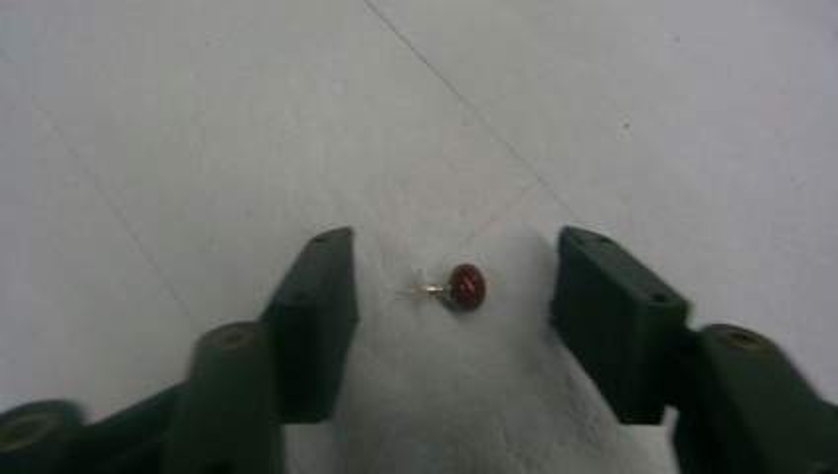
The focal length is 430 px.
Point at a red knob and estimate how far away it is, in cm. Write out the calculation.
Location: (467, 281)
Opposite edges: (467, 263), (467, 311)
Size in the image = 311 - 263 = 48 px
Actual size ~ 1.1 cm
Depth = focal length * actual size / size in the image = 430 * 1.1 / 48 = 9.9 cm
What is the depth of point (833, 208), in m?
0.11
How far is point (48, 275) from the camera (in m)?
0.11
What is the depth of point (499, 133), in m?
0.12
